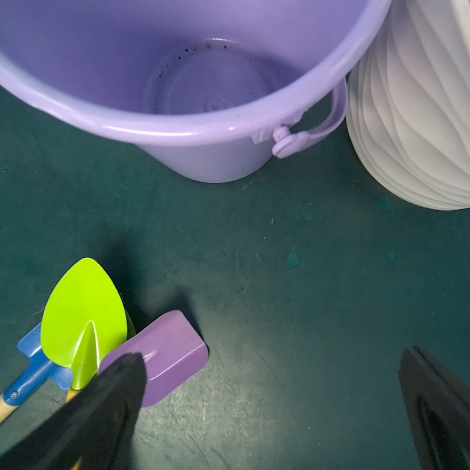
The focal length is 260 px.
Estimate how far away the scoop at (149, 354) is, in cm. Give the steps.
Physical size ≈ 6.6 cm
Opposite edges: (135, 335), (175, 389)
Size in pixels = √((175 - 135)² + (389 - 335)²) = 67 px
Distance = focal length · physical size / size in pixels = 260 · 6.6 / 67 = 25.6 cm
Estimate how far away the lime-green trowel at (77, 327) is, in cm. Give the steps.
Physical size ≈ 8.6 cm
Opposite edges: (49, 359), (114, 286)
Size in pixels = √((114 - 49)² + (359 - 286)²) = 98 px
Distance = focal length · physical size / size in pixels = 260 · 8.6 / 98 = 22.8 cm
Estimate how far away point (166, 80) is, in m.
0.289
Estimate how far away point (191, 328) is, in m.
0.255
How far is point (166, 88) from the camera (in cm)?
28.8
